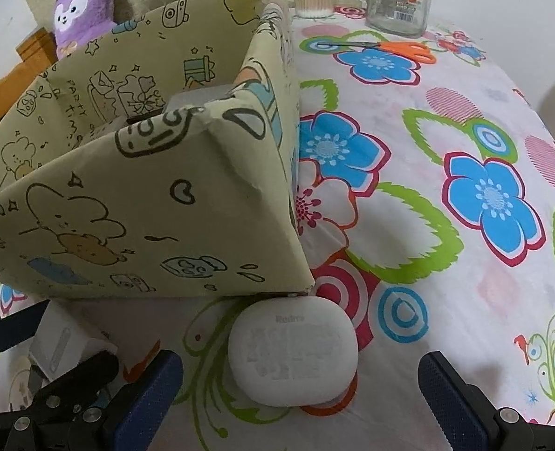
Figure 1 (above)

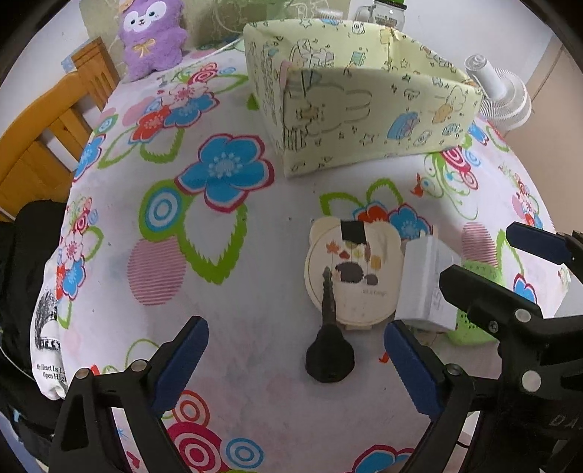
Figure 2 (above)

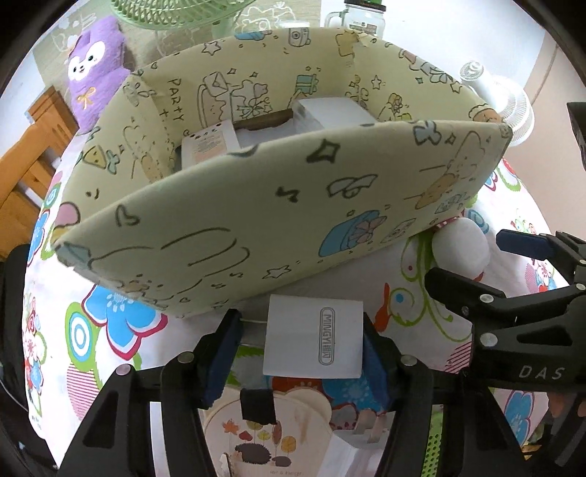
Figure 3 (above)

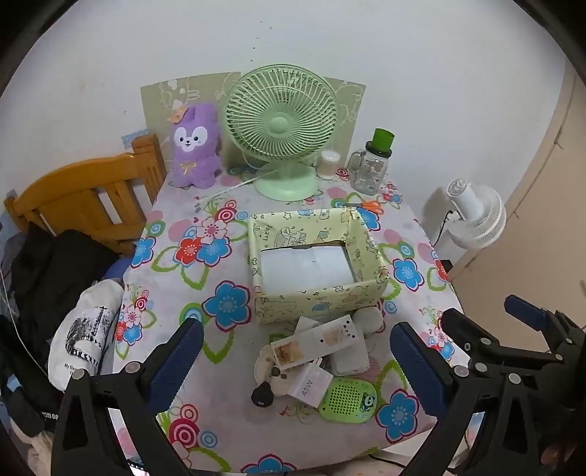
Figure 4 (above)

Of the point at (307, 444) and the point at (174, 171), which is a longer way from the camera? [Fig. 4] The point at (174, 171).
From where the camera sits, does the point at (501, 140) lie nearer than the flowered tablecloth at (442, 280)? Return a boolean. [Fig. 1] False
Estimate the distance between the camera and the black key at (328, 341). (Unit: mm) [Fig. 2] 125 millimeters.
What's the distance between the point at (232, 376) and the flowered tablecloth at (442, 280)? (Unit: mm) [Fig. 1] 111 millimeters.
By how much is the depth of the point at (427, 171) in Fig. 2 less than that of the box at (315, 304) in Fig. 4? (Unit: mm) 119 millimeters.
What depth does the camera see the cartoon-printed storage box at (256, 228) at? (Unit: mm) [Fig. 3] 59 millimeters.
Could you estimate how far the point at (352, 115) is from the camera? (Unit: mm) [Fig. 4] 535 millimeters.
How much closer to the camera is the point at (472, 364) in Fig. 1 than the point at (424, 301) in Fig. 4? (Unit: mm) 309 millimeters.
